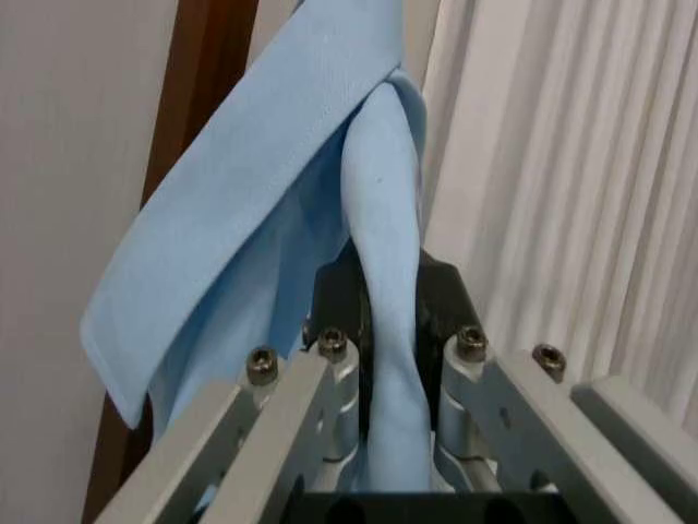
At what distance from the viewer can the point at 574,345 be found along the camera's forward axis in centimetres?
43.0

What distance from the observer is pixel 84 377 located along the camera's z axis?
311 mm

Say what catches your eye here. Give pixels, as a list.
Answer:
- shirt [274, 165]

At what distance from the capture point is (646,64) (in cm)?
41.5
